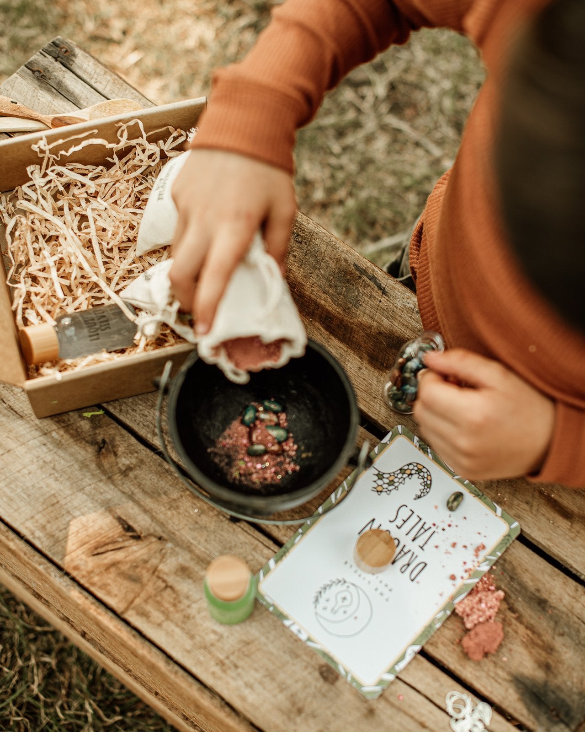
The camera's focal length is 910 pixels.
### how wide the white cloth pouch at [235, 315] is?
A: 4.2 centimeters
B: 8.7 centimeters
B

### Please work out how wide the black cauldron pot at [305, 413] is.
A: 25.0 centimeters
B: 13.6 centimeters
B

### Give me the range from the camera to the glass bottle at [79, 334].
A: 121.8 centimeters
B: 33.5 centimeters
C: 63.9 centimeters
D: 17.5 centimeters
C

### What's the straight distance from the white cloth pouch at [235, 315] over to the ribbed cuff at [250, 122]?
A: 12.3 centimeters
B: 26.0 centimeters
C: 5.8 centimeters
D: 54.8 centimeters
A

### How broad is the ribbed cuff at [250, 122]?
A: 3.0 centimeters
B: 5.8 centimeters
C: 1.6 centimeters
B

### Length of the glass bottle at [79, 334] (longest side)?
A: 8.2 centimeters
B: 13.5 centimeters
A

